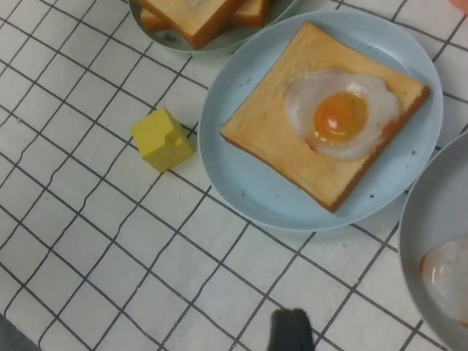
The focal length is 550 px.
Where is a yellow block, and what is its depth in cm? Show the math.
Location: (159, 135)
Endpoints: (146, 117), (176, 164)
Size in the image = √((176 − 146)² + (164 − 117)²) = 56 px
Real size ≈ 4.7 cm
Depth = focal length × real size ÷ size in the image = 550 × 4.7 ÷ 56 = 46.2 cm
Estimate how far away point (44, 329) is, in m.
0.47
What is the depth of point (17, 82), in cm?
58.7
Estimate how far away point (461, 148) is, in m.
0.38
